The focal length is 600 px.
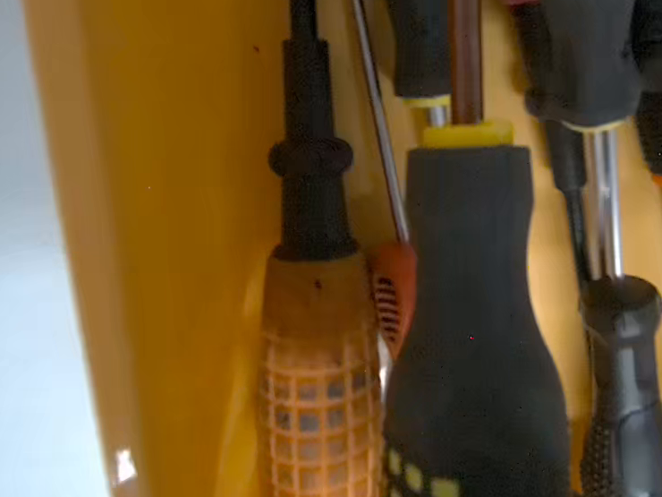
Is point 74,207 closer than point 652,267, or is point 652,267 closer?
point 74,207

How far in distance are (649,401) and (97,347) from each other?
0.107 m

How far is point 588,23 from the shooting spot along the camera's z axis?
0.289 ft

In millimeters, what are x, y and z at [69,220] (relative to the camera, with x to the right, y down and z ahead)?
(-29, -4, 79)

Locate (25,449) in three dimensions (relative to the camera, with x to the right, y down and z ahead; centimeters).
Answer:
(-6.6, 4.2, 16.3)

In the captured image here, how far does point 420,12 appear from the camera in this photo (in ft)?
0.356

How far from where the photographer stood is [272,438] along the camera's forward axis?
131mm

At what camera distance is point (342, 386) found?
0.413 ft

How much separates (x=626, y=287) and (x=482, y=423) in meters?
0.072

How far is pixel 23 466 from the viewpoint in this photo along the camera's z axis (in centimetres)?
16.4

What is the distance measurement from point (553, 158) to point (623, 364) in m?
0.046

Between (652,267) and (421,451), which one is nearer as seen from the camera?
(421,451)

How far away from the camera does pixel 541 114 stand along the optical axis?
11.4cm

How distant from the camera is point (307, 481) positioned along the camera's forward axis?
5.10 inches

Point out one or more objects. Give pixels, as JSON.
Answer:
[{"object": "black screwdriver", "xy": [472, 323]}]

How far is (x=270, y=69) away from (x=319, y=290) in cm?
4.5

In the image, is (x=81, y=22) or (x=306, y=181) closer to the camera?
(x=81, y=22)

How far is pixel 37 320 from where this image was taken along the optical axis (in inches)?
6.03
